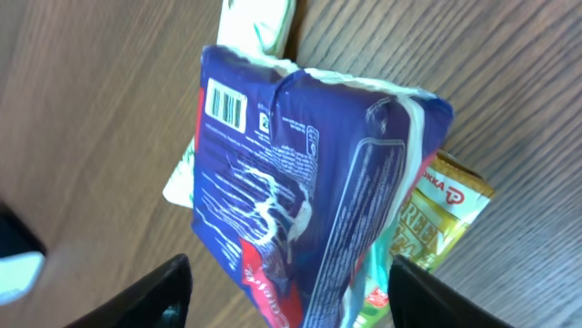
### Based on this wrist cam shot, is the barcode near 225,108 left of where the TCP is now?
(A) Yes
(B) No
A

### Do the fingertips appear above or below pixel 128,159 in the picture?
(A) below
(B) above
A

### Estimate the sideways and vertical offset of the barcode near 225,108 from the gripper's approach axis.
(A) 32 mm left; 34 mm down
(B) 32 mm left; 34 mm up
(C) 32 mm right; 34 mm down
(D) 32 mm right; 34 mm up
B

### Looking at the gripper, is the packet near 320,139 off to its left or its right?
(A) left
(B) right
B

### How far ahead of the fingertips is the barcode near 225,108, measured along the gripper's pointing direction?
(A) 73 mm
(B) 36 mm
A

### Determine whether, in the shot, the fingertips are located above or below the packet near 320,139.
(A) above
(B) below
B

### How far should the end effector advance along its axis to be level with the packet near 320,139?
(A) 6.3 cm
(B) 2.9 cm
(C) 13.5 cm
B

